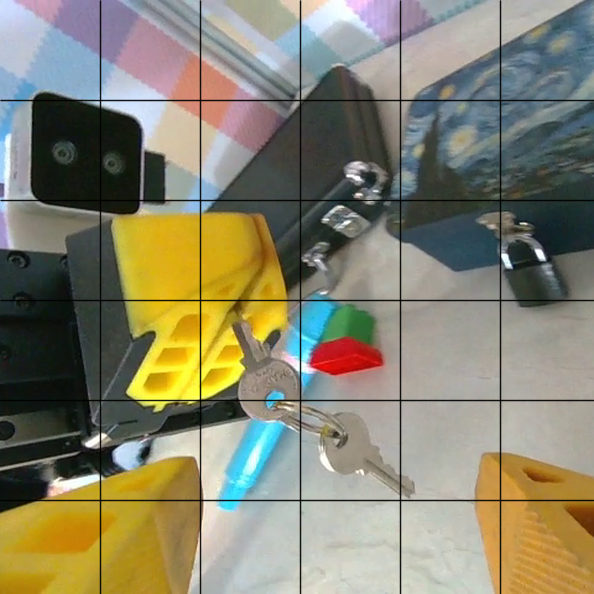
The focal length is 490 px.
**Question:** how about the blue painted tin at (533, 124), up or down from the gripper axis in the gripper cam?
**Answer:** Up.

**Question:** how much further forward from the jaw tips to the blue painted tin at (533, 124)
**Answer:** 22.6 centimetres.

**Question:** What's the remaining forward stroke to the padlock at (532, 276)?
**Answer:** 20.9 centimetres.

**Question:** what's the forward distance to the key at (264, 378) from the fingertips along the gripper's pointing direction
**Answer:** 4.2 centimetres.

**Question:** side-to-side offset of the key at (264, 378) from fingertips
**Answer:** Left 2.0 centimetres.

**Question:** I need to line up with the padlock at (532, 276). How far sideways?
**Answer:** Right 12.4 centimetres.

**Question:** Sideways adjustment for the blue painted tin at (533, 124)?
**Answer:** Right 11.5 centimetres.

